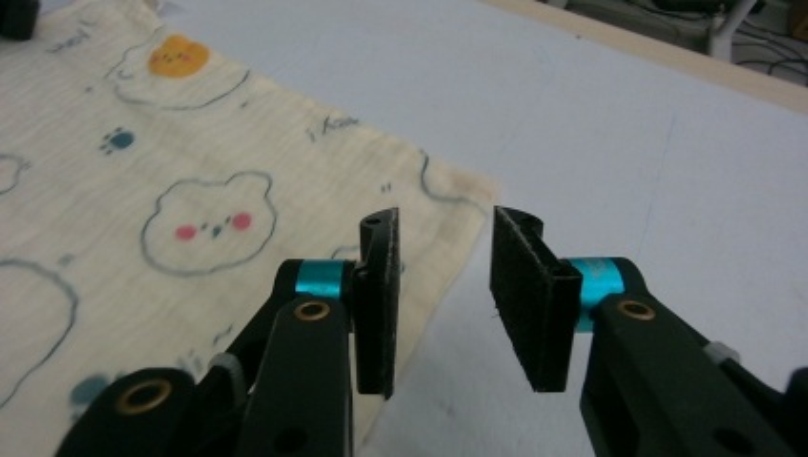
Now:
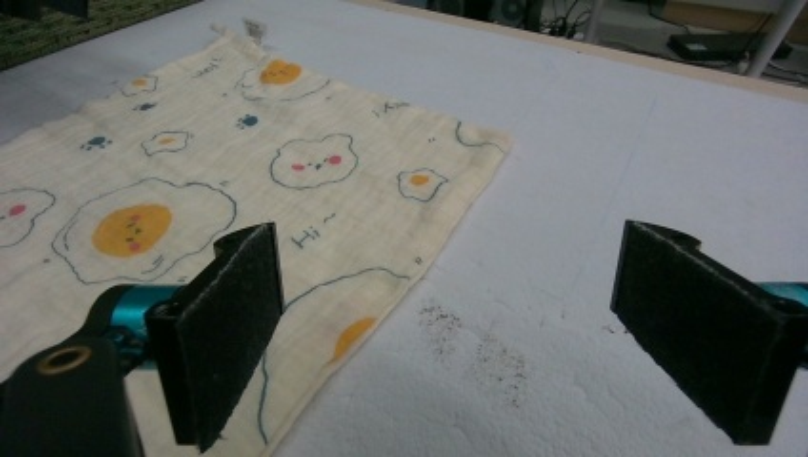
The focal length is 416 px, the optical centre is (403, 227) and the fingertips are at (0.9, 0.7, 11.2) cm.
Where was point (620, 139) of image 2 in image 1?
[633, 183]
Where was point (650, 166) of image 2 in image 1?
[673, 230]
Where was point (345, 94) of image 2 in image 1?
[270, 99]
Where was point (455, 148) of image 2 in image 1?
[418, 204]
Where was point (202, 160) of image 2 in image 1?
[37, 215]
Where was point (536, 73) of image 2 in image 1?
[526, 70]
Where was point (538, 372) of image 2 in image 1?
out of view
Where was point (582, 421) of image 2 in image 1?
out of view
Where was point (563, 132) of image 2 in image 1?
[562, 172]
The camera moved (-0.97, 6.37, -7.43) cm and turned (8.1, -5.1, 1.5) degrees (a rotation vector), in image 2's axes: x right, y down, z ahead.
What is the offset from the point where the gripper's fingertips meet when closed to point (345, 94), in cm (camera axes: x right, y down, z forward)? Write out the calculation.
Match in image 1: (270, 99)
Lens distortion: small
With the camera's turn undone = (270, 99) rotated by (-8.1, 5.1, -1.5) degrees = (311, 166)
Shift in y = 166 - 94 = 72 px
Pixels from centre = 166 - 227 = -61 px
Depth = (focal length * move down - pixels from centre * move ahead) / shift = (416 * 6.37 - (-61) * (-7.43)) / 72 = (2649.92 - 453.23) / 72 = 2196.69 / 72 = 30.5 cm
Right of the camera = (x - centre x) * depth / focal length = (345 - 403) * 30.5 / 416 = -4.3 cm
Down from the camera = (y - centre y) * depth / focal length = (94 - 227) * 30.5 / 416 = -9.8 cm
Offset = (right, down, depth) - fingertips = (-4.3, -9.8, 30.5) - (0.9, 0.7, 11.2) = (-5.2, -10.5, 19.3) cm
Would the fingertips close on that exact spot? no
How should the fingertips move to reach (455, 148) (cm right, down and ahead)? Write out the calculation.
Match in image 1: (418, 204)
Lens distortion: small
With the camera's turn undone = (418, 204) rotated by (-8.1, 5.1, -1.5) degrees = (456, 262)
Shift in y = 262 - 148 = 114 px
Pixels from centre = 262 - 227 = 35 px
Depth = (focal length * move down - pixels from centre * move ahead) / shift = (416 * 6.37 - 35 * (-7.43)) / 114 = (2649.92 - (-260.05)) / 114 = 2909.97 / 114 = 25.5 cm
Right of the camera = (x - centre x) * depth / focal length = (455 - 403) * 25.5 / 416 = 3.2 cm
Down from the camera = (y - centre y) * depth / focal length = (148 - 227) * 25.5 / 416 = -4.8 cm
Offset = (right, down, depth) - fingertips = (3.2, -4.8, 25.5) - (0.9, 0.7, 11.2) = (2.3, -5.5, 14.3) cm
Would the fingertips close on that exact spot? no
